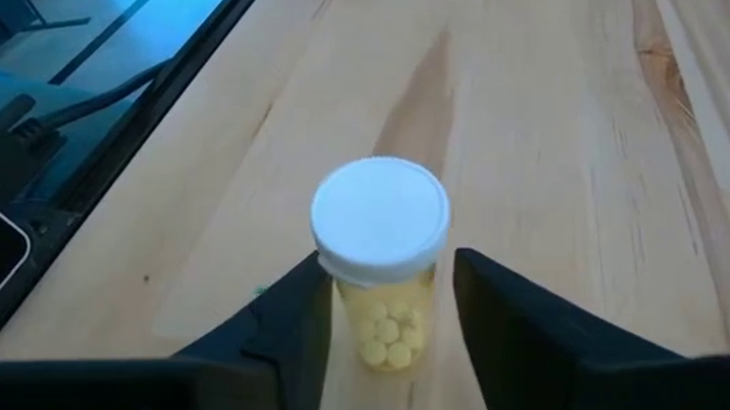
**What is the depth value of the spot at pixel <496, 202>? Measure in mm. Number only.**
158

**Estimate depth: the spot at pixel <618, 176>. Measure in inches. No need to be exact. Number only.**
6

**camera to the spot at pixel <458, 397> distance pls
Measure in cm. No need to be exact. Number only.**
12

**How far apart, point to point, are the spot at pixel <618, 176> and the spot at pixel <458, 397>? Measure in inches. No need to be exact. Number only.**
4

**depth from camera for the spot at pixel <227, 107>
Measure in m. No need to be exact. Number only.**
0.21

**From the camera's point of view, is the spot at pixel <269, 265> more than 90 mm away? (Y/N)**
Y.

